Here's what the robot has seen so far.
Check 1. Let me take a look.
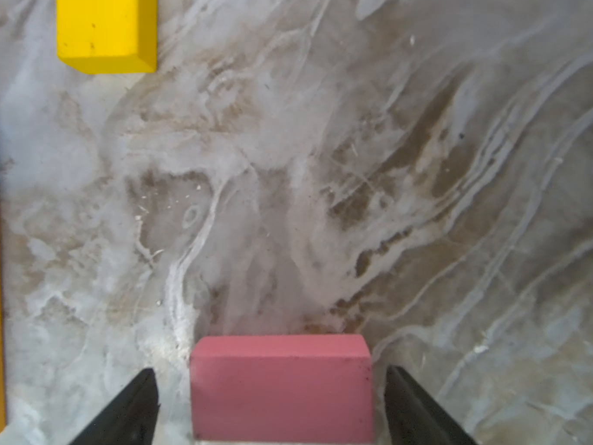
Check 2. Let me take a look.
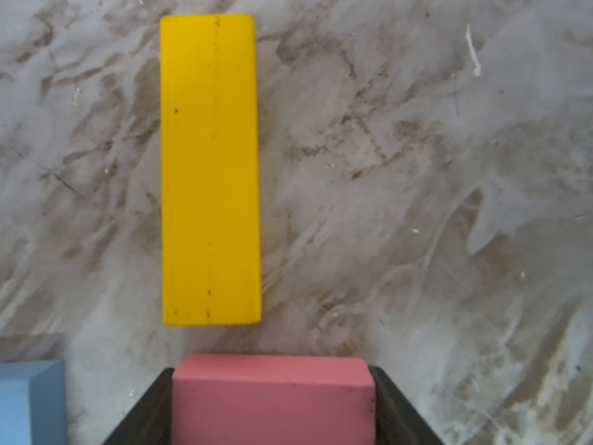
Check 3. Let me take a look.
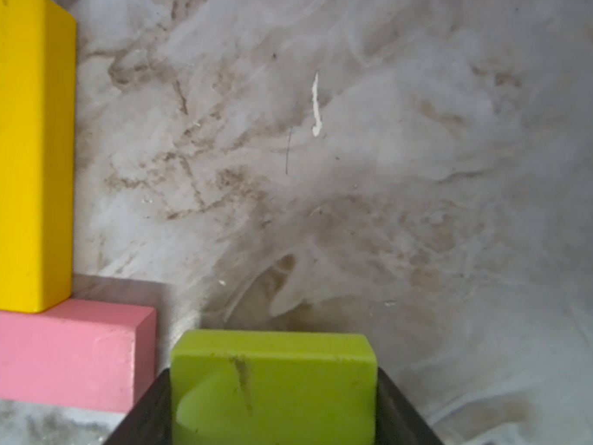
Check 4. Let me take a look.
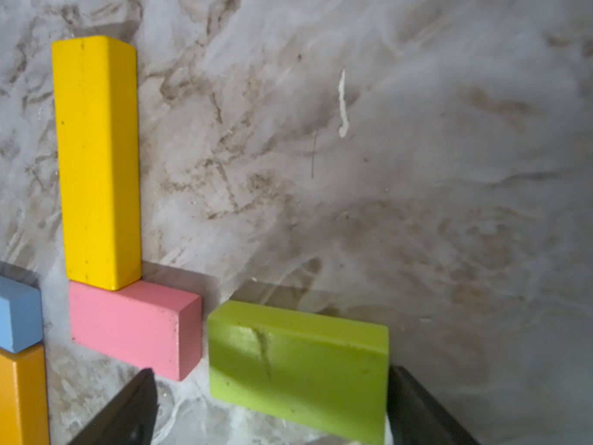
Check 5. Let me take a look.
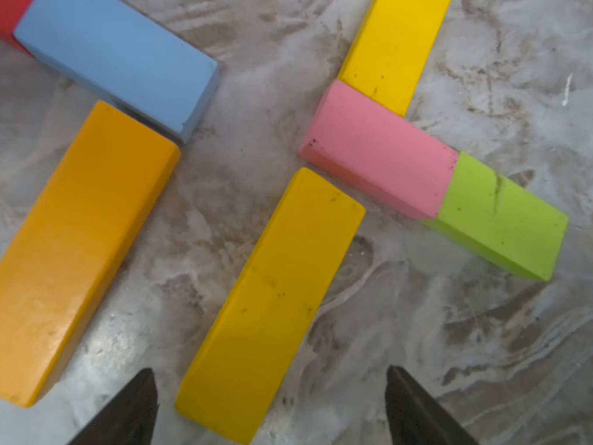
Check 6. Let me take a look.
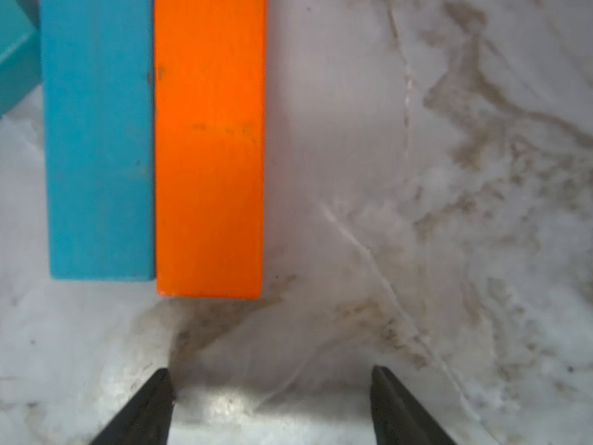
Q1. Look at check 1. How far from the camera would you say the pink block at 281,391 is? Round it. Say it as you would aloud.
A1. ten centimetres

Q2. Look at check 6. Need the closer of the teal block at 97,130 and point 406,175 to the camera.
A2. the teal block at 97,130

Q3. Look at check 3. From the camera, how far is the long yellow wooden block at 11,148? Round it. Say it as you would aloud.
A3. eight centimetres

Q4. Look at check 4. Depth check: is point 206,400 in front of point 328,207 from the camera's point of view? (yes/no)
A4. no

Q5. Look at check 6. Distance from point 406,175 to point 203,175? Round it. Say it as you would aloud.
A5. six centimetres

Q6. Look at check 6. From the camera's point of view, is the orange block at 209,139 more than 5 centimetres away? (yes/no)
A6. yes

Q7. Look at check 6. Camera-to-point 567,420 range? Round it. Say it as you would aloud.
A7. eleven centimetres

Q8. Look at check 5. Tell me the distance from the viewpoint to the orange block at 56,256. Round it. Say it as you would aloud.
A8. nine centimetres

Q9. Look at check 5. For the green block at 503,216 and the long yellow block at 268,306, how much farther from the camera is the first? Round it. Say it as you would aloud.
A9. three centimetres

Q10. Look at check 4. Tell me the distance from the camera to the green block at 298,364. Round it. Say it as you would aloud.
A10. nine centimetres

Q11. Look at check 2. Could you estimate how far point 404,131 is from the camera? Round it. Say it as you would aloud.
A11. eleven centimetres

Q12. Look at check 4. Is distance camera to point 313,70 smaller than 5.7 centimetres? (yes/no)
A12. no

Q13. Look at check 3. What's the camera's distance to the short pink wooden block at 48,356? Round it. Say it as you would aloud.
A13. nine centimetres

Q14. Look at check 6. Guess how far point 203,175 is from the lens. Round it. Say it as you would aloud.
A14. eight centimetres

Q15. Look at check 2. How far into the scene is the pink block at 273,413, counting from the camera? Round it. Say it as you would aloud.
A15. eight centimetres

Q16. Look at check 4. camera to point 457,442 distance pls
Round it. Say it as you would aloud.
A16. seven centimetres

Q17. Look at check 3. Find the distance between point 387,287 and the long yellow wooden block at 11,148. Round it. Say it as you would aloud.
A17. thirteen centimetres

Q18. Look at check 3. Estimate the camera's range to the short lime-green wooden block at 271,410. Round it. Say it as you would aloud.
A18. eight centimetres

